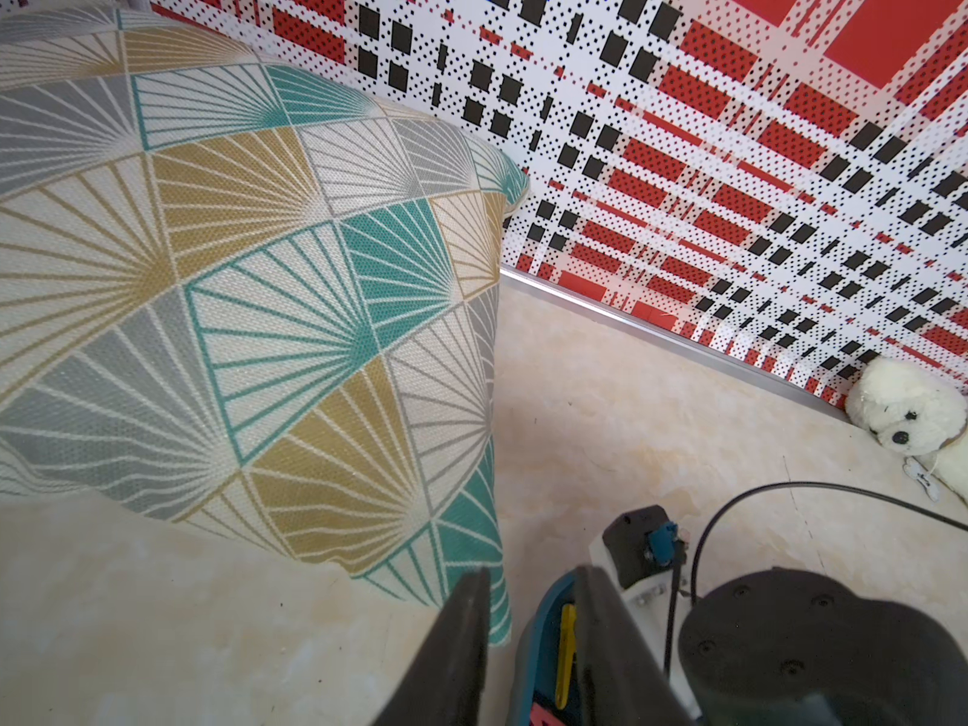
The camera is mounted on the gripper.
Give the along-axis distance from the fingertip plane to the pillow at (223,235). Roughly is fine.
12 centimeters.
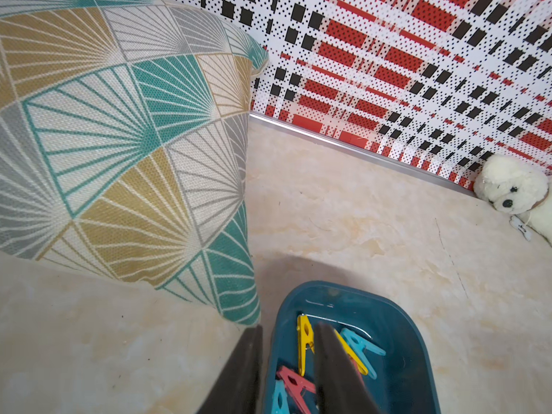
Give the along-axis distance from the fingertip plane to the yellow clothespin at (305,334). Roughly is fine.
12 centimeters.
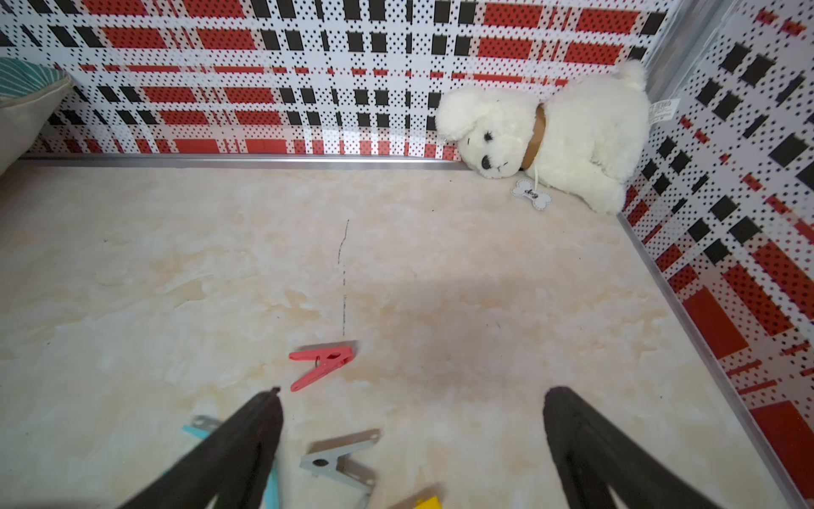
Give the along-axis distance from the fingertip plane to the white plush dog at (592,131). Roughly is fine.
32 centimeters.
